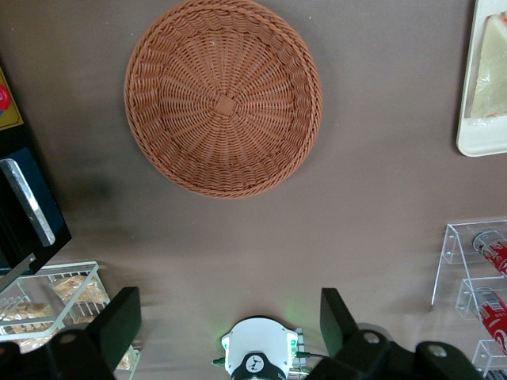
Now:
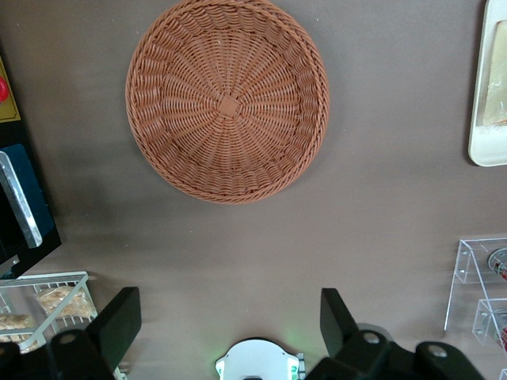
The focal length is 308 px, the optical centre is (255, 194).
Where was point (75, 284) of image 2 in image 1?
[87, 274]
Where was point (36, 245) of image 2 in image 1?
[50, 243]
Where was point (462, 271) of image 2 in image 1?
[448, 253]
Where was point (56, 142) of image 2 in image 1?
[59, 143]
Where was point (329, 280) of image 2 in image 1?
[325, 264]
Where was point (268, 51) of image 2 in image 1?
[261, 50]
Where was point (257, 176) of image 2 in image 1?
[254, 171]
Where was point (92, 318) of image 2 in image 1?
[105, 303]
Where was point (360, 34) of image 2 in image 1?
[352, 31]
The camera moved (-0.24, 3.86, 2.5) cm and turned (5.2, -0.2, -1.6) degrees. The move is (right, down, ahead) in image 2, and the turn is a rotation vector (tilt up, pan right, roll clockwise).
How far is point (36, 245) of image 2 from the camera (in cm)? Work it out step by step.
In image 1: (50, 243)
Lens distortion: small
With the camera's turn undone = (50, 243) rotated by (-5.2, 0.2, 1.6) degrees = (46, 266)
Disparity in y = 266 - 245 = 21 px
Pixels from centre = 266 - 194 = 72 px
Depth = (focal length × move down - pixels from centre × move ahead) / disparity = (308 × 3.86 - 72 × 2.5) / 21 = (1188.88 - 180) / 21 = 1008.88 / 21 = 48.0 cm
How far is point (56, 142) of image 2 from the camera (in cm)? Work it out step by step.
In image 1: (59, 143)
Lens distortion: small
With the camera's turn undone = (59, 143) rotated by (-5.2, 0.2, 1.6) degrees = (64, 166)
Disparity in y = 166 - 142 = 24 px
Pixels from centre = 166 - 194 = -28 px
Depth = (focal length × move down - pixels from centre × move ahead) / disparity = (308 × 3.86 - (-28) × 2.5) / 24 = (1188.88 - (-70)) / 24 = 1258.88 / 24 = 52.5 cm
